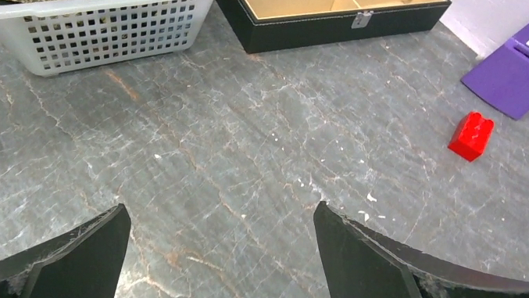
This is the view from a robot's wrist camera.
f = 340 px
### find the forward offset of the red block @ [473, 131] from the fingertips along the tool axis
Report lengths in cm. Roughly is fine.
22

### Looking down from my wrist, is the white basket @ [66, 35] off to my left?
Yes.

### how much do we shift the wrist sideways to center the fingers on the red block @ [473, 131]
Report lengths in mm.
305 right

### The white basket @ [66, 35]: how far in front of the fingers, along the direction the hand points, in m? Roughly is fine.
0.23

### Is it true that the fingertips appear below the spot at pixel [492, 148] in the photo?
Yes.

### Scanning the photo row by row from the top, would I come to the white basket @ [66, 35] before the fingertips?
Yes.

